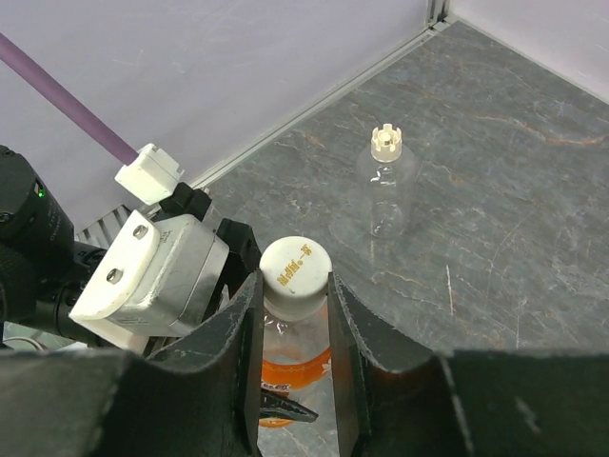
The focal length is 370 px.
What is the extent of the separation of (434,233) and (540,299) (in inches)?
6.02

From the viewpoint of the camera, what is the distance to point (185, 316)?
13.4cm

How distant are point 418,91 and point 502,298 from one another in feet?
1.237

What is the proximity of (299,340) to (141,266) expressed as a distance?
0.239 ft

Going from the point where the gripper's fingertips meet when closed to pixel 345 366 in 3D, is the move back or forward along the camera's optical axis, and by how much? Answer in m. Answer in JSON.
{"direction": "back", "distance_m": 0.062}

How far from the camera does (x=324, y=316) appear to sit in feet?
0.529

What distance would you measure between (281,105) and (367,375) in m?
0.695

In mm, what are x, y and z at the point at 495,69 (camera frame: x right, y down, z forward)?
(333, -276, 638)

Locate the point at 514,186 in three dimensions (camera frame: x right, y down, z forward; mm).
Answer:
(307, -63, 536)

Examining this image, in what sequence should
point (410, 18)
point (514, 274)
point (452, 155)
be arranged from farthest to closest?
point (410, 18)
point (452, 155)
point (514, 274)

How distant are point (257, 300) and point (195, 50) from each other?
52.5cm

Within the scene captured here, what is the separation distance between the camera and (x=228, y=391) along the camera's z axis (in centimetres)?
6.7

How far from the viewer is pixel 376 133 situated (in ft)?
1.293

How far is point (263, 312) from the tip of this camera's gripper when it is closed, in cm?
3.0

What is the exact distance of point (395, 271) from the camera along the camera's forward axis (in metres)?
0.512

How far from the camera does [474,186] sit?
54.8 centimetres

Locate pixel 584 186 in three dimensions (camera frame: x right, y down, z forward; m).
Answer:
(0.396, -0.061, 0.516)

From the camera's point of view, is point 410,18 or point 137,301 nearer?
point 137,301

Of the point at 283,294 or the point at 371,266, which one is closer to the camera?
the point at 283,294

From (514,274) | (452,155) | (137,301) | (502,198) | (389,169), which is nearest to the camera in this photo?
(137,301)

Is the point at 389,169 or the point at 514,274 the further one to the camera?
the point at 514,274

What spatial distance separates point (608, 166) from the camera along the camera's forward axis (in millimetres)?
524

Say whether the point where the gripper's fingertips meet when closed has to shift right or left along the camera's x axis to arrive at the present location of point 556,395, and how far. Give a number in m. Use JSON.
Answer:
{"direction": "right", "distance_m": 0.024}

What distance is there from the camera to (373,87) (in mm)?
671

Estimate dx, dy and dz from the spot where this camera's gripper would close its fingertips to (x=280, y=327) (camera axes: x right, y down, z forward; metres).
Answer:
(-0.008, 0.020, 0.006)

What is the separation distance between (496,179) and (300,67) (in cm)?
38.2

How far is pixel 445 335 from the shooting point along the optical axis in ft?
1.520
